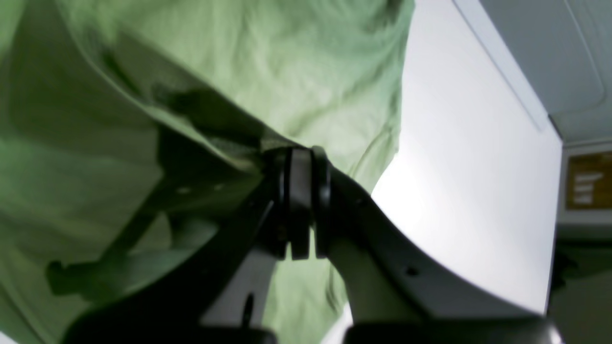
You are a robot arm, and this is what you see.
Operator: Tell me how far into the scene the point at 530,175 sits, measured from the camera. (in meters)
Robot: 0.470 m
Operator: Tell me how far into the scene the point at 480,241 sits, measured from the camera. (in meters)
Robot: 0.343 m
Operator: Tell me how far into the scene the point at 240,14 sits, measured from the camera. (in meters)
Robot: 0.183 m
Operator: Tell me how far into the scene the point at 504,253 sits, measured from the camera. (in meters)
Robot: 0.382 m
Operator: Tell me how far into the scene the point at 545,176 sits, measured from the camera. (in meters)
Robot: 0.513 m
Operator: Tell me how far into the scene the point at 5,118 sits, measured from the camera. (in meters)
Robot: 0.108 m
